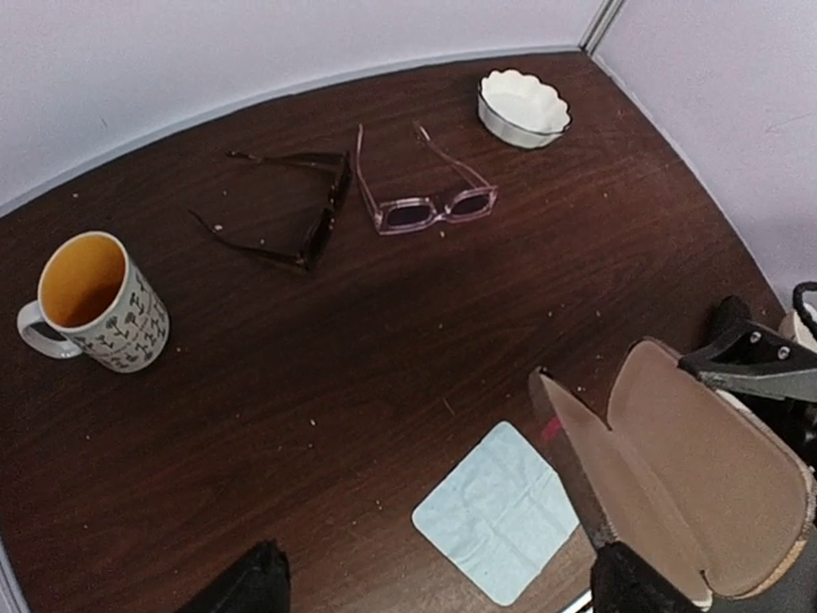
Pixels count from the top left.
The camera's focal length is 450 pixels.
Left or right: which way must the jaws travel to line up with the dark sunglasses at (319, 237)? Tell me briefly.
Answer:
I'm going with left.
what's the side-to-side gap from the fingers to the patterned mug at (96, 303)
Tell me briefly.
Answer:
Looks like 12.6 in to the left.
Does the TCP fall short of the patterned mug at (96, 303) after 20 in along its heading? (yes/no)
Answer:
no
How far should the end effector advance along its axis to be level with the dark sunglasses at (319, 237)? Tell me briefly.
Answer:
Looks like 15.1 in.
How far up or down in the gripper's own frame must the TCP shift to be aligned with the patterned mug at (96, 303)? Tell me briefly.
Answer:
Move the gripper 0.9 in down.
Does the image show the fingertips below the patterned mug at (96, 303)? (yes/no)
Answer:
Yes.
